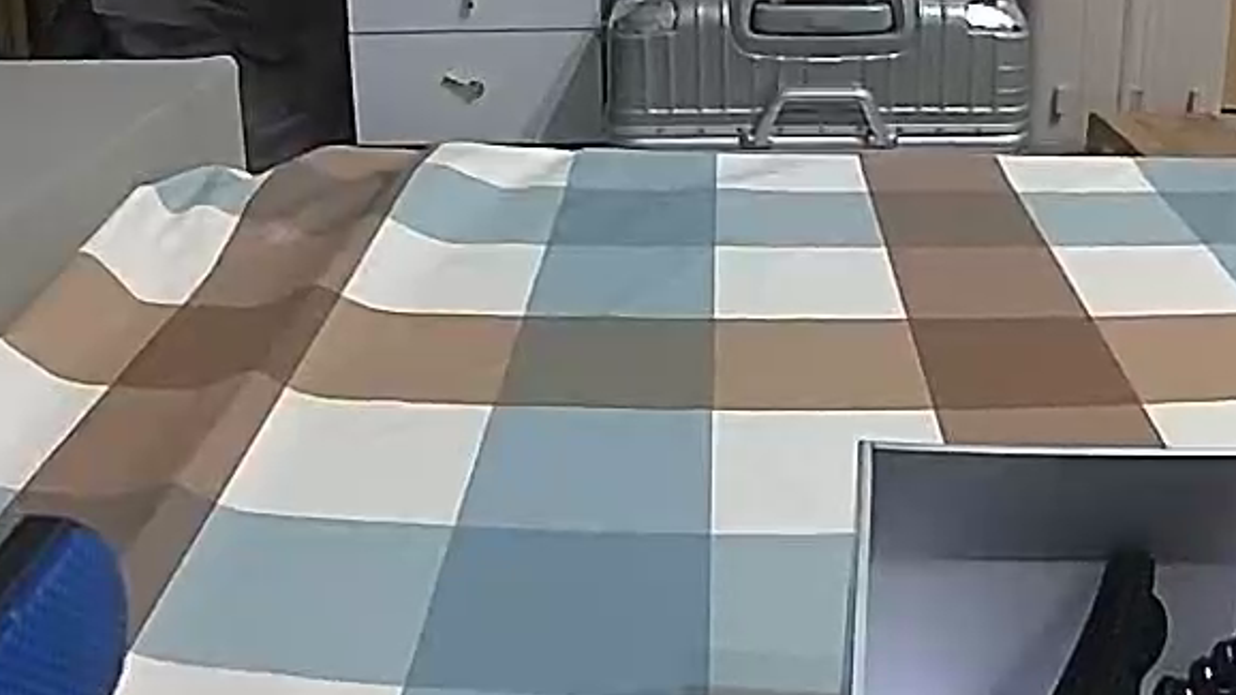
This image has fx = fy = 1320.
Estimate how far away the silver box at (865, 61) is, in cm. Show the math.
True size ≈ 46.7 cm
Edge pixels: (608, 60), (1029, 63)
Size in the image = √((1029 − 608)² + (63 − 60)²) = 421 px
Depth = focal length × true size ÷ size in the image = 1320 × 46.7 ÷ 421 = 146.4 cm
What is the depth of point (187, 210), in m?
0.49
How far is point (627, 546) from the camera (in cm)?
30.8
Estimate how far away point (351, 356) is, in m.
0.40
